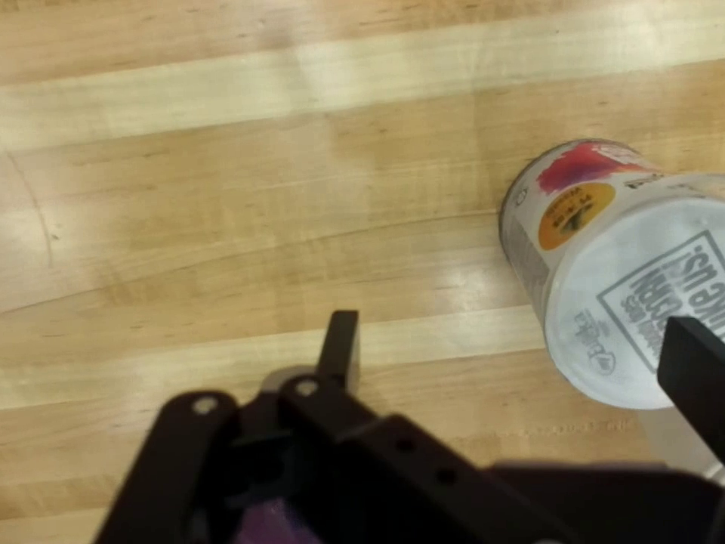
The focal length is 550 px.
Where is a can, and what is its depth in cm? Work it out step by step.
Pixel: (637, 244)
Endpoints: (616, 405), (682, 175)
Size in pixels = √((682 − 616)² + (405 − 175)²) = 239 px
Actual size ≈ 7.7 cm
Distance = focal length × actual size ÷ size in pixels = 550 × 7.7 ÷ 239 = 17.7 cm
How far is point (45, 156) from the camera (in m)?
0.24
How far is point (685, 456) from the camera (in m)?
0.31
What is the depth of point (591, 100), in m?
0.23
